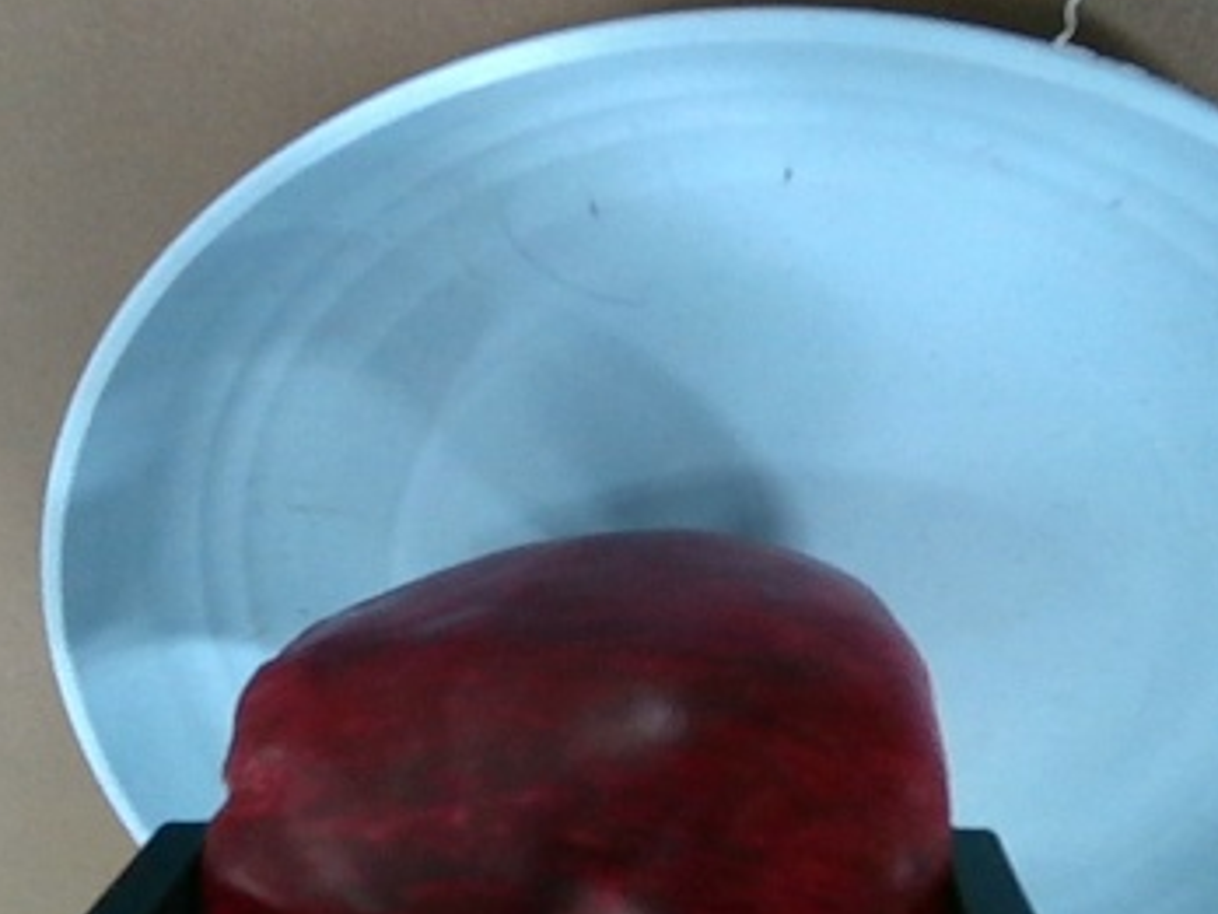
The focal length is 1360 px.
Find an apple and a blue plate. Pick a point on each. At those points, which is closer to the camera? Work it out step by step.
Apple: pixel (586, 898), depth ≈ 12.6 cm
Blue plate: pixel (1212, 358), depth ≈ 16.6 cm
Depths: 12.6 < 16.6
Closer to the camera: apple
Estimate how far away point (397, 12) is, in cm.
15.9
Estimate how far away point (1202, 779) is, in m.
0.204
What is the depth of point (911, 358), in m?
0.174
